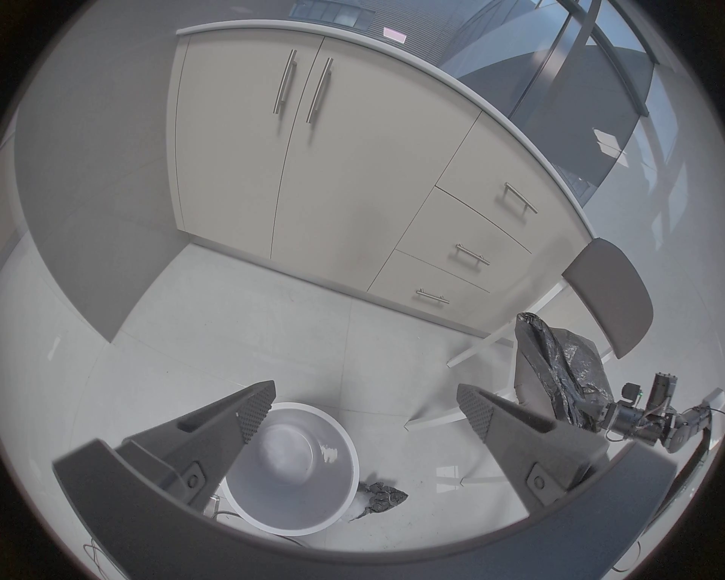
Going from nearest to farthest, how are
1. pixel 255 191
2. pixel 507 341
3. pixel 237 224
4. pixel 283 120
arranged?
1. pixel 283 120
2. pixel 255 191
3. pixel 237 224
4. pixel 507 341

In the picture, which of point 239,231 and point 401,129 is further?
point 239,231

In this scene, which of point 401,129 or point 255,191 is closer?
point 401,129

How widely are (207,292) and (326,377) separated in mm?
522

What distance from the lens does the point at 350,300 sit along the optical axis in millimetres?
851

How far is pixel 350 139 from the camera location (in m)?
0.38

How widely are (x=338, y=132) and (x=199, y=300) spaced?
0.68 metres

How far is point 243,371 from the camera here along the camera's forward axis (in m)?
0.50

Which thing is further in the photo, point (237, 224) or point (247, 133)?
point (237, 224)

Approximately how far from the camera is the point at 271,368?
543 mm

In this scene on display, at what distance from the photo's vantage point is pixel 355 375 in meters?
0.64

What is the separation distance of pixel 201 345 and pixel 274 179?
1.757 feet

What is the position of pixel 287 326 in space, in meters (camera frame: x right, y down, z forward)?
(-0.261, 0.126, 0.657)

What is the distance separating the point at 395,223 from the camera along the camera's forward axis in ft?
1.77

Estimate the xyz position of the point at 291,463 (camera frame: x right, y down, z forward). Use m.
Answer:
(-0.187, 0.456, 0.391)

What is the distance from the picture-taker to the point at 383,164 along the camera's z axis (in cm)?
42.1

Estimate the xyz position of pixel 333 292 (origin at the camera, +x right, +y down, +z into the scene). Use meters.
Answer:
(-0.125, 0.007, 0.837)

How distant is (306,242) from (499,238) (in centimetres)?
61.7

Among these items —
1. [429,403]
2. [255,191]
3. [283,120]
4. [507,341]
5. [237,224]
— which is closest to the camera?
[283,120]

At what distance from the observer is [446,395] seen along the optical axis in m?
0.72

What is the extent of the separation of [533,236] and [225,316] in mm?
1063

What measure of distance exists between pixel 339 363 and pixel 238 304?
1.363 feet

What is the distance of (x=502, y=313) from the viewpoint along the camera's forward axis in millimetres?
797
